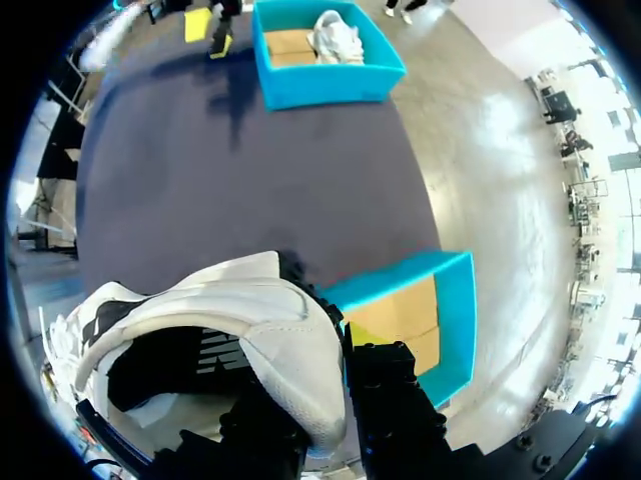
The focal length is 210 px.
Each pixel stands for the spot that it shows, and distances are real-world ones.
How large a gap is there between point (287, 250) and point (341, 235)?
0.112m

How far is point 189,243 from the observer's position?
350 mm

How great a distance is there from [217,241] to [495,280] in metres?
2.358

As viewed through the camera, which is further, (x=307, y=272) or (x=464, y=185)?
(x=464, y=185)

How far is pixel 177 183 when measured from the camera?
1.109 ft

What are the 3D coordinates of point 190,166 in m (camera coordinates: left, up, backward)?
(0.302, 0.167, -0.345)

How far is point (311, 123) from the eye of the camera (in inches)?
16.26

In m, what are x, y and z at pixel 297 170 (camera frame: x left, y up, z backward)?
(0.075, 0.154, -0.407)

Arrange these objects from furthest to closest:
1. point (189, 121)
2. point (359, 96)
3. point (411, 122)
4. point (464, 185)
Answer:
point (464, 185) > point (411, 122) > point (359, 96) > point (189, 121)

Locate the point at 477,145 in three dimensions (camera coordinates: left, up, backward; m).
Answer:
(-1.483, 1.046, -1.642)

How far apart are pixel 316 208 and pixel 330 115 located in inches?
9.04

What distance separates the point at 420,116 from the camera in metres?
1.440

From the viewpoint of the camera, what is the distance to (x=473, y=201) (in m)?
1.592

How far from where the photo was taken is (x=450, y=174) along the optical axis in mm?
1511

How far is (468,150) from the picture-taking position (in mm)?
1592

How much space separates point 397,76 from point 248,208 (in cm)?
43.4

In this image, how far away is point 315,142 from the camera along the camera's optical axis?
0.416 m

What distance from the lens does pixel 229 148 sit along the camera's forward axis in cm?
36.8

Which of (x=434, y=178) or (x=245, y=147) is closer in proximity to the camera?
(x=245, y=147)

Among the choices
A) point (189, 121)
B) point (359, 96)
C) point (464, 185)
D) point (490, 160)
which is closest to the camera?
point (189, 121)

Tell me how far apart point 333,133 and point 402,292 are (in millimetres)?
398

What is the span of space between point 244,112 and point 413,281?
1.593 ft

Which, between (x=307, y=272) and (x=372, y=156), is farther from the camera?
(x=372, y=156)
